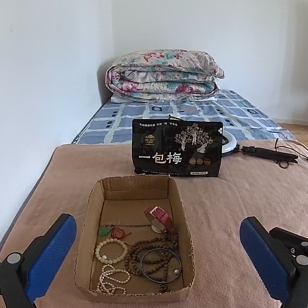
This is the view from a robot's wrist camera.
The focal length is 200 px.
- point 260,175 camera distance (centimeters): 52.6
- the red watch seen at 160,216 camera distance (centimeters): 34.0
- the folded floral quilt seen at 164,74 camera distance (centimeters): 116.7
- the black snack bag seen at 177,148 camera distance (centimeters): 51.7
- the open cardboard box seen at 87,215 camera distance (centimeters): 34.2
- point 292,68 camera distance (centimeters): 151.0
